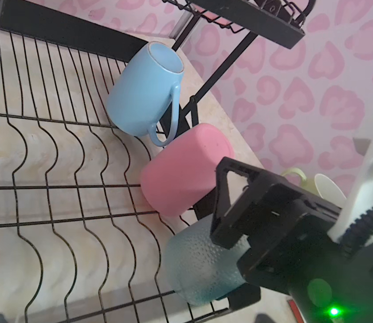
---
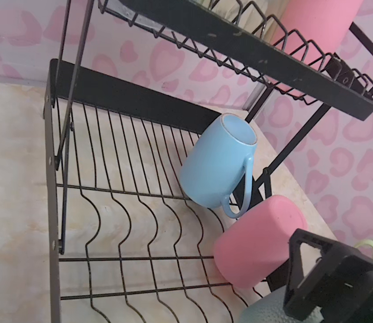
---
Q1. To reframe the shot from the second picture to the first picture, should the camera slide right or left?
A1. Right

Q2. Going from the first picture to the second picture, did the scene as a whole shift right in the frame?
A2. Yes

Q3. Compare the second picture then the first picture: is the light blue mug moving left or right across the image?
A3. Left

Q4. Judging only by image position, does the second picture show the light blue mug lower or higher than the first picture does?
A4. Lower

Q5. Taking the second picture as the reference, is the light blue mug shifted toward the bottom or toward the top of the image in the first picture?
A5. Toward the top

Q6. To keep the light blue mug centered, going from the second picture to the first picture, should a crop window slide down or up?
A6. Up

